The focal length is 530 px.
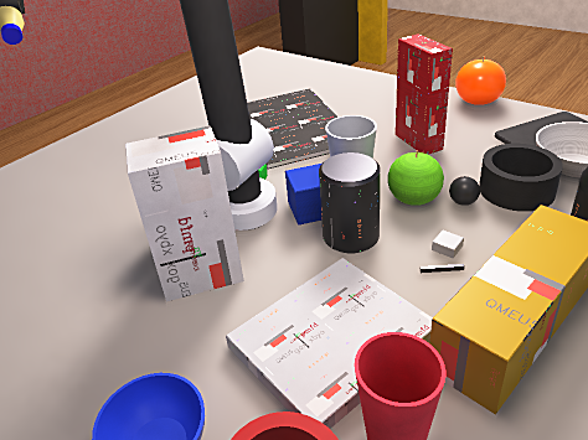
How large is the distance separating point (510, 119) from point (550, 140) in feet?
0.398

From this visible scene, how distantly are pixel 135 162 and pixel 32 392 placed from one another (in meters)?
0.262

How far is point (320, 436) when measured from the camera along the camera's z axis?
439 millimetres

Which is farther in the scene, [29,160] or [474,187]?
[29,160]

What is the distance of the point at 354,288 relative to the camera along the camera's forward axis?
60.6 centimetres

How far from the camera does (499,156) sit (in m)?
0.766

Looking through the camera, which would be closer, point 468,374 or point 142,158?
point 468,374

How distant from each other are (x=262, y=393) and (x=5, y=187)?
621mm

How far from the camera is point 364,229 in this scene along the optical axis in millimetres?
658

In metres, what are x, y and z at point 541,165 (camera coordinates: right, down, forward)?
(0.345, -0.077, 0.755)

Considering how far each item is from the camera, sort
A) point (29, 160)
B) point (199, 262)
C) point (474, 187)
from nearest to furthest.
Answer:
point (199, 262)
point (474, 187)
point (29, 160)

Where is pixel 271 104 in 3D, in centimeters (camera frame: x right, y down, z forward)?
(-4.5, -22.7, 103.0)

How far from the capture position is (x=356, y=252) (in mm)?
677

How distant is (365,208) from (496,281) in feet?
0.576

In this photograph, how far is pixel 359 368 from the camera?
0.429 metres

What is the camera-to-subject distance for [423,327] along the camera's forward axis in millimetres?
555

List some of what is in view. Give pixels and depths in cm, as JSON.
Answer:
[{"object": "bowl", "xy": [149, 428], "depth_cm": 50.4}, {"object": "cube", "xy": [304, 193], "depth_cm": 70.7}, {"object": "ball", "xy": [464, 190], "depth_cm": 71.8}, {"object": "can", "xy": [350, 201], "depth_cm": 62.8}]

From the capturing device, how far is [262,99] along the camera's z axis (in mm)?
1051
